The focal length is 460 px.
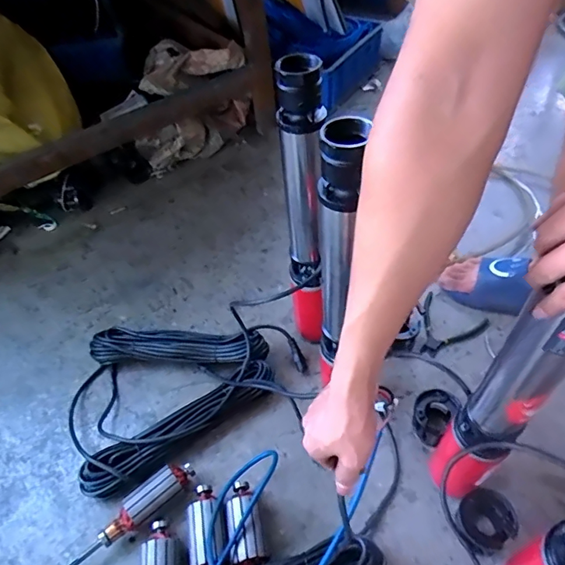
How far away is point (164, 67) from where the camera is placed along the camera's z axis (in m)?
1.26

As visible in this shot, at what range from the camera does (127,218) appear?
1237 millimetres

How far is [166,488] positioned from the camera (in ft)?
2.34

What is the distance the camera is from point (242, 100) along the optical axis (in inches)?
55.16

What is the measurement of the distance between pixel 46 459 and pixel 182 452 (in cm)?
24.7

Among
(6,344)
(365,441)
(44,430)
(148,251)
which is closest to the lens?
(365,441)

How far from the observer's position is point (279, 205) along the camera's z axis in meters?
1.24

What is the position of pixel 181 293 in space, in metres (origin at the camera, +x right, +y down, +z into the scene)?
(-0.226, 0.024, 1.040)

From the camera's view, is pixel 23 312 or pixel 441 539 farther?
pixel 23 312

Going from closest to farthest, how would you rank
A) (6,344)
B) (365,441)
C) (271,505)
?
(365,441)
(271,505)
(6,344)

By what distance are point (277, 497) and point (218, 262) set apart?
1.797 ft

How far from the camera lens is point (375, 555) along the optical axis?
0.63 meters

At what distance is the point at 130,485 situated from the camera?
752mm

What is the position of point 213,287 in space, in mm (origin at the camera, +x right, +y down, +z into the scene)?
(-156, 10, 1049)

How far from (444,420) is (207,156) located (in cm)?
100.6

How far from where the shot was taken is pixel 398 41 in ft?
5.83

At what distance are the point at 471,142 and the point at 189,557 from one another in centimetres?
65.7

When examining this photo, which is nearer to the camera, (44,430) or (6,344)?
(44,430)

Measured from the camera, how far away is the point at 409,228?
325mm

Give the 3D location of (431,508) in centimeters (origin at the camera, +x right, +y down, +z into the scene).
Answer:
(22.7, 34.4, 70.7)

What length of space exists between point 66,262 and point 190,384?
19.55 inches

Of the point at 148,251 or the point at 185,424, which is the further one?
the point at 148,251

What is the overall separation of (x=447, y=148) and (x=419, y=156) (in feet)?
0.06
